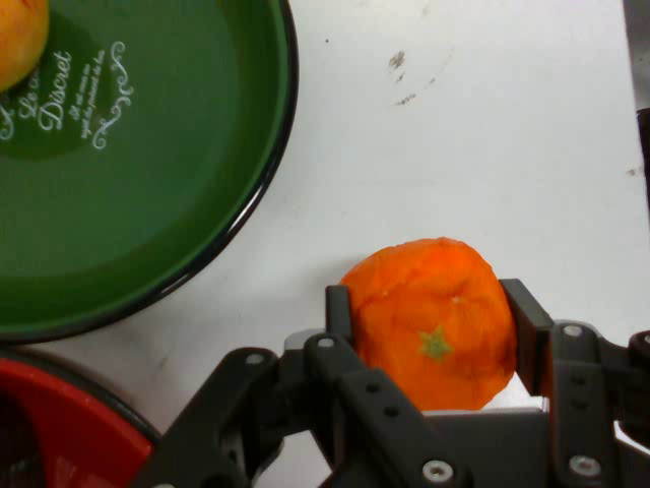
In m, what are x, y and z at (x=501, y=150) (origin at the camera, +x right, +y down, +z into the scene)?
(0.079, -0.041, 0.277)

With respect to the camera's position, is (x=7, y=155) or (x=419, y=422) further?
(x=7, y=155)

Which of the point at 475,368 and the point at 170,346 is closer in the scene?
the point at 475,368

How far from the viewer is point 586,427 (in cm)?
10.2

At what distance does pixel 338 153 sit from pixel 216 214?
6.4cm

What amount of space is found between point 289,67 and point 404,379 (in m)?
0.144

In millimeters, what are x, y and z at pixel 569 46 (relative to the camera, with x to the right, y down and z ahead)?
(112, -91, 286)

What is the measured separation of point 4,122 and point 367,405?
0.804ft

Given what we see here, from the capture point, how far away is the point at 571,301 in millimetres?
261

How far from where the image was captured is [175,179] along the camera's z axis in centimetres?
27.3

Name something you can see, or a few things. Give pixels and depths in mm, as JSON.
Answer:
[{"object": "orange", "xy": [433, 316], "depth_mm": 174}]

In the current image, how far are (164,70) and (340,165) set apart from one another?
0.093m

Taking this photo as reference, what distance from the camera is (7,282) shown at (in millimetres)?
264

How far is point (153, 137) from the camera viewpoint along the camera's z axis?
0.279m

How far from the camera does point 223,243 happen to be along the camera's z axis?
240 mm

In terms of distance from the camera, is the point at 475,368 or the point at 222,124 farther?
the point at 222,124

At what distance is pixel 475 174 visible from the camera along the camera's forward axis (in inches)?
10.81

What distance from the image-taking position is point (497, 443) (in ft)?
0.351
